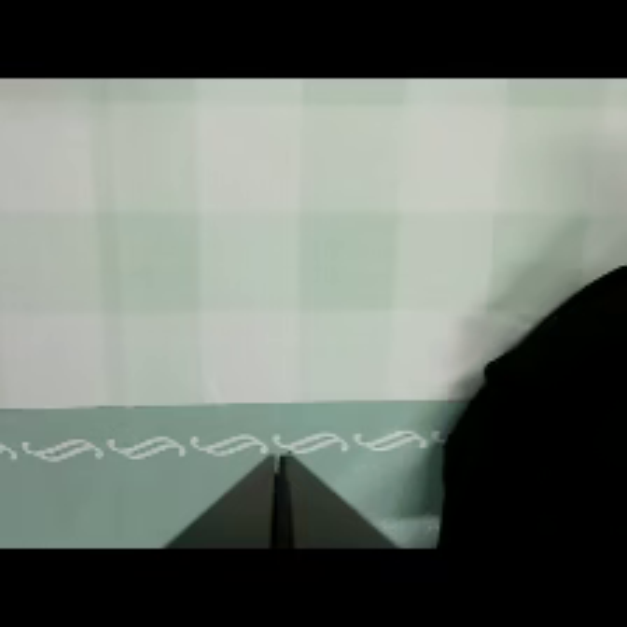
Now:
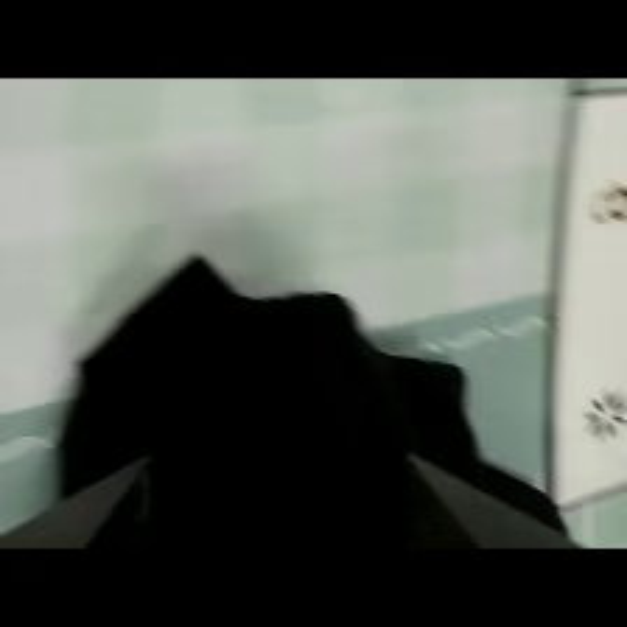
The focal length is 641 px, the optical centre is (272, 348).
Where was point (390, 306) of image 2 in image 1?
out of view
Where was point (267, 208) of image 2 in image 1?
out of view
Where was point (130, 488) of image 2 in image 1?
on the gripper
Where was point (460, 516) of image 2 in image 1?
on the gripper
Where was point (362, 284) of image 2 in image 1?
out of view
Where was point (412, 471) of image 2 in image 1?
on the gripper
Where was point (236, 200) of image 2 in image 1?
out of view
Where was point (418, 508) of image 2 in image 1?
on the gripper
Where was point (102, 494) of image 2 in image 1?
on the gripper
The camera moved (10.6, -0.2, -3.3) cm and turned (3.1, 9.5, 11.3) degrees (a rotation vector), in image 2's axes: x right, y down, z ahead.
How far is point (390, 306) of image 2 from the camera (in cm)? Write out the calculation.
In image 1: out of view, so can't triangulate
Depth by eye: about 34.5 cm
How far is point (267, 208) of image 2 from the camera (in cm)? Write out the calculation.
In image 1: out of view, so can't triangulate
Depth by eye: about 31.4 cm
